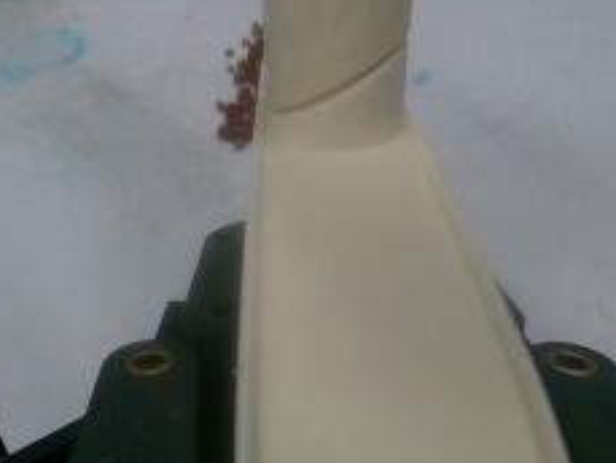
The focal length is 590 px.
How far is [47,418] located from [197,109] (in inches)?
6.12

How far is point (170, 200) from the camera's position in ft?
0.799

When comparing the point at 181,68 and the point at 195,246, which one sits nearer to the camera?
the point at 195,246

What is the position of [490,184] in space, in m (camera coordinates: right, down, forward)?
(0.072, -0.018, 0.235)

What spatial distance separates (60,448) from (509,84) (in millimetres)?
254

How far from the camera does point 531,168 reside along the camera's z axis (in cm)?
23.9

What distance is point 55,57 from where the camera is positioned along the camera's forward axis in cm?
32.0

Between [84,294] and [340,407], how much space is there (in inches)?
6.81

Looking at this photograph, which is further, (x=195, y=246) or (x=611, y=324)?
(x=195, y=246)

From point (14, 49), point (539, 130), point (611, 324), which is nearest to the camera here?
point (611, 324)

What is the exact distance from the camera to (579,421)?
0.210ft

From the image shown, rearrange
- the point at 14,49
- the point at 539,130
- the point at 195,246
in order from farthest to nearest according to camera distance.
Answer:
the point at 14,49 → the point at 539,130 → the point at 195,246

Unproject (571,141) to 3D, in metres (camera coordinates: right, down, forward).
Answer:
(0.108, -0.037, 0.246)

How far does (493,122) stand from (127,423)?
0.752 ft

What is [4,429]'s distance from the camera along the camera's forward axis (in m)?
0.186

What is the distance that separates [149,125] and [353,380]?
230 mm

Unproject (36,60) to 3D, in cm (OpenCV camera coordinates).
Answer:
(-15.1, -9.5, 32.0)

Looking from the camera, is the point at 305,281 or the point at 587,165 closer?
the point at 305,281

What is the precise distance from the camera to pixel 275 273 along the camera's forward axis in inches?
3.30

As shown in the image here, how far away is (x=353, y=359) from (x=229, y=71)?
0.805 ft

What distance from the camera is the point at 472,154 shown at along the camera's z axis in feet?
0.805

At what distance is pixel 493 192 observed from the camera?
0.762ft

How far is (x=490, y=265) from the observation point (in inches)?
8.30
